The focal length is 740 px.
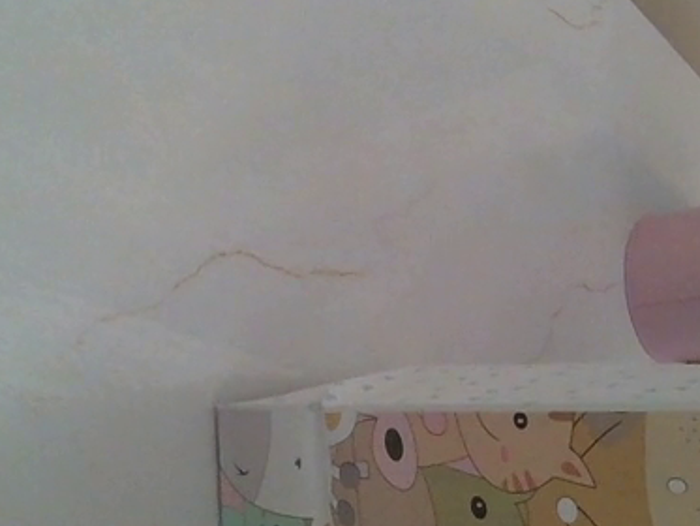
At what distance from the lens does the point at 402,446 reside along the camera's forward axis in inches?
7.72

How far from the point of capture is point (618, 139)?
19.69 inches

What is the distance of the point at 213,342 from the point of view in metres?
0.269

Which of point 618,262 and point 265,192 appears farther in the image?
point 618,262

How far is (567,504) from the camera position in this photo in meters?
0.157

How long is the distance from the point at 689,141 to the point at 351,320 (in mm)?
392

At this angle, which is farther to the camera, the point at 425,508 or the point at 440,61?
the point at 440,61

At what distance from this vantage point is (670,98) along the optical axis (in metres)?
0.567

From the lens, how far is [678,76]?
0.580m

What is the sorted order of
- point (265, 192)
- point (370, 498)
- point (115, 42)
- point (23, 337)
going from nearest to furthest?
point (370, 498) → point (23, 337) → point (115, 42) → point (265, 192)

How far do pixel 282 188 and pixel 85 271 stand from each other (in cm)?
9.0

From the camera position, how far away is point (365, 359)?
318mm

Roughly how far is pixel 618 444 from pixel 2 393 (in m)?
0.174

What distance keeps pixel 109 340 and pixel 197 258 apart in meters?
0.045

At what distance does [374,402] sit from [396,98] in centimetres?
19.0

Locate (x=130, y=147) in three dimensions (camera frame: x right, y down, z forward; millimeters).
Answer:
(-75, -39, 260)

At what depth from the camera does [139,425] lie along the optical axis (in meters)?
0.246

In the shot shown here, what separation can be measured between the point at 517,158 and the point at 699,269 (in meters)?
0.140

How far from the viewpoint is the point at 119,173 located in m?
0.256

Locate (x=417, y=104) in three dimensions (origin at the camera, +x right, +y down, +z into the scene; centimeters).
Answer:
(3.3, -7.6, 36.6)

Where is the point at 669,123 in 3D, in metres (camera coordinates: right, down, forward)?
(0.241, -0.105, 0.559)

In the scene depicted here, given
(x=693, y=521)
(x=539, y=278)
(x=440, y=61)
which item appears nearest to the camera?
(x=693, y=521)
